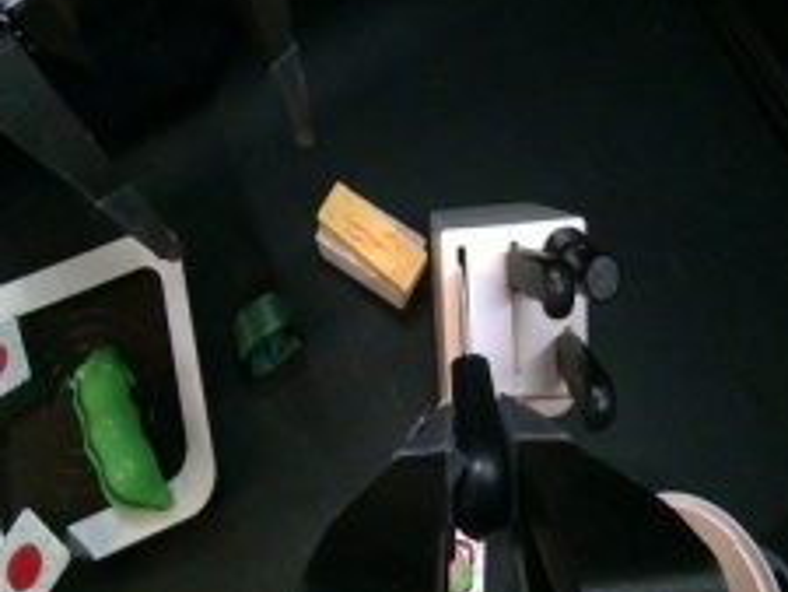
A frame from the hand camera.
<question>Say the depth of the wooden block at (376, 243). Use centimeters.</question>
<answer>Depth: 36.9 centimeters.</answer>
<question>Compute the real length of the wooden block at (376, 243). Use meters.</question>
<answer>around 0.076 meters</answer>
